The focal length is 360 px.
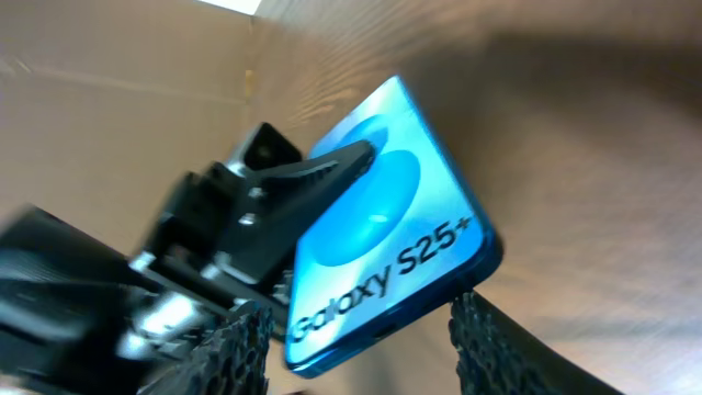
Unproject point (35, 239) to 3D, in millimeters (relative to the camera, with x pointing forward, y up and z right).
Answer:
(175, -22, -155)

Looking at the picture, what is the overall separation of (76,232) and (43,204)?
1.922 feet

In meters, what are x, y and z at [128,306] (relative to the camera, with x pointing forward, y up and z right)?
(0.195, -0.061, -0.121)

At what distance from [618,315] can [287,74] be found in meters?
0.570

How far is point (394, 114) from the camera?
0.565 feet

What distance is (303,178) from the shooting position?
0.538 feet

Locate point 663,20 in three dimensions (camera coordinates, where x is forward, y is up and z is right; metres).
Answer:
(0.161, 0.080, 0.143)

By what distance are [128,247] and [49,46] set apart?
395 millimetres

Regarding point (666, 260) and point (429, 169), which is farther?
point (666, 260)

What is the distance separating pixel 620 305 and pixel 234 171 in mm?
217

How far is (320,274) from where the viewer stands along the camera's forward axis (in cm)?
13.1

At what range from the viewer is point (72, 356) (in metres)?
0.183

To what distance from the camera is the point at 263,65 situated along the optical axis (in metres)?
0.753

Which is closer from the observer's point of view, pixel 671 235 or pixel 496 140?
pixel 671 235

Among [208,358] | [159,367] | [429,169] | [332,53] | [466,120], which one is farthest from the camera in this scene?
[332,53]

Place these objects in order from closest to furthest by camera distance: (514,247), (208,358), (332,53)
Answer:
(208,358)
(514,247)
(332,53)

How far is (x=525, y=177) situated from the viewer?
21.6 centimetres

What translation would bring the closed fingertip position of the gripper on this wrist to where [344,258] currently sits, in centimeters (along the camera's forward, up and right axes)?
(3.3, 1.2, -0.1)

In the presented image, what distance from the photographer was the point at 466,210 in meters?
0.103

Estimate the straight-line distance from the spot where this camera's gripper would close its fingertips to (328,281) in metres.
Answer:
0.032

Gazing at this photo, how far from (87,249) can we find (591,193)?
0.886 feet

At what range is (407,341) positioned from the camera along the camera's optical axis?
30.5 cm

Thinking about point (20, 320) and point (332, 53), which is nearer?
point (20, 320)

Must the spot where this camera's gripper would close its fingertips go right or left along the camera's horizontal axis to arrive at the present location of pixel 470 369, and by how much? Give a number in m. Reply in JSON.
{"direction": "right", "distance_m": 0.030}

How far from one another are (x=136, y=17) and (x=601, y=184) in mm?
853

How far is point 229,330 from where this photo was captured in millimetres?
75

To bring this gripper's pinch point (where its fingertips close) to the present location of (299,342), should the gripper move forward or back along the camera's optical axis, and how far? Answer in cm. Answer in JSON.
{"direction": "forward", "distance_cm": 2.1}
